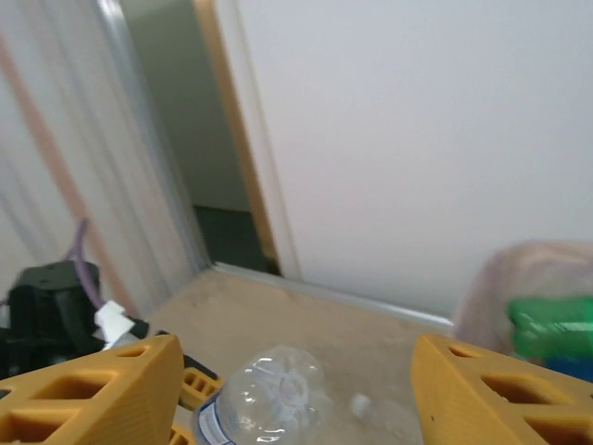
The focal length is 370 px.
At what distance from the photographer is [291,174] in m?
0.86

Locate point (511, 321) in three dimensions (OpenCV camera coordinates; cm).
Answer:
(22.4, 10.4, 37.3)

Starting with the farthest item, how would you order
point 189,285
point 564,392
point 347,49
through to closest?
point 189,285
point 347,49
point 564,392

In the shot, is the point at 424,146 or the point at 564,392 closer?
the point at 564,392

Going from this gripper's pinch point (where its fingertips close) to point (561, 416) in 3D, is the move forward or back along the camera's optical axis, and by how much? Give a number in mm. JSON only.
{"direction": "back", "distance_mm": 36}

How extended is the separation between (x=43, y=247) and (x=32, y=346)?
0.55 m

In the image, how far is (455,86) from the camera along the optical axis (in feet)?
1.88

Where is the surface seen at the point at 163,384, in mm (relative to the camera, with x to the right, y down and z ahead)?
(-30, 38, 84)

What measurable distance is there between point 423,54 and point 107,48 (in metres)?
0.70

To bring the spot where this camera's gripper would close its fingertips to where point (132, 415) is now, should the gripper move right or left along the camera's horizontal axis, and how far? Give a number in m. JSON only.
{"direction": "left", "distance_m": 0.032}

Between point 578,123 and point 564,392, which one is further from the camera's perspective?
point 578,123

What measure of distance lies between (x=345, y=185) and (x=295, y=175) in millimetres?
132

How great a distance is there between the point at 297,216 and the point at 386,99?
14.70 inches

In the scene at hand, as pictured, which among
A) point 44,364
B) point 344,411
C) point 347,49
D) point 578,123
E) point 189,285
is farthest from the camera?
point 189,285

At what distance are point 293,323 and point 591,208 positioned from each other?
566 mm

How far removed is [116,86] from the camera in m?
0.86

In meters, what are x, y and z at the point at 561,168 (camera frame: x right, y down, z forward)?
(0.401, -0.078, 0.543)

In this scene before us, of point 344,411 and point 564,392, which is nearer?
point 564,392

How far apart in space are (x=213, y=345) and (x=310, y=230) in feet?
1.15

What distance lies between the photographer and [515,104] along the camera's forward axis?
53.8cm

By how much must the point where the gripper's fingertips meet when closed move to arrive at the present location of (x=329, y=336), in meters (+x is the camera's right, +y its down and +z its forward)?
(0.070, 0.199, 0.641)

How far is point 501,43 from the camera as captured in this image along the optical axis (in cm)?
51.3

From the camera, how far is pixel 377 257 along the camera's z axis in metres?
0.83

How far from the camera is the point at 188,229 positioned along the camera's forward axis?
3.440ft

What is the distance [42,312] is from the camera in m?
0.32

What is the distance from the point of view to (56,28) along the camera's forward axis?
2.479ft

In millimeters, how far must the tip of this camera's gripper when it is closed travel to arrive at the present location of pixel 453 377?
38
